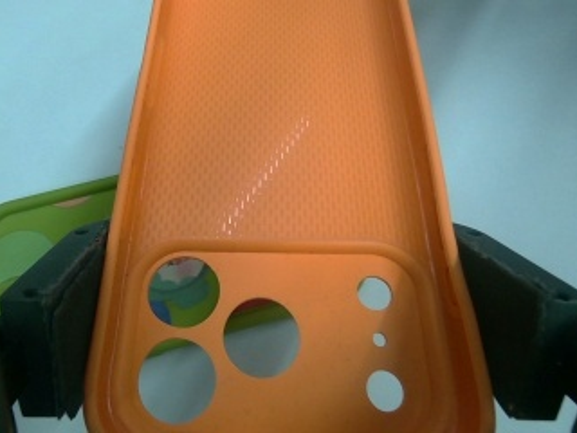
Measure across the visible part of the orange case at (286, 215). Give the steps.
Actual size: about 6.8 cm
Edge pixels: (115, 214), (450, 216)
Size in pixels = sqrt((450 - 115)^2 + (216 - 214)^2) = 335 px
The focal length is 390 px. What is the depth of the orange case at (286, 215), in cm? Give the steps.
Distance from the camera = focal length * actual size / size in pixels = 390 * 6.8 / 335 = 7.9 cm
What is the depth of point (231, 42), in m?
0.11
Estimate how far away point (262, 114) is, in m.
0.10
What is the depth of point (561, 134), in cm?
18.5
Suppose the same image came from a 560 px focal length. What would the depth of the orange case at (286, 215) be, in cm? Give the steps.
Distance from the camera = focal length * actual size / size in pixels = 560 * 6.8 / 335 = 11.4 cm
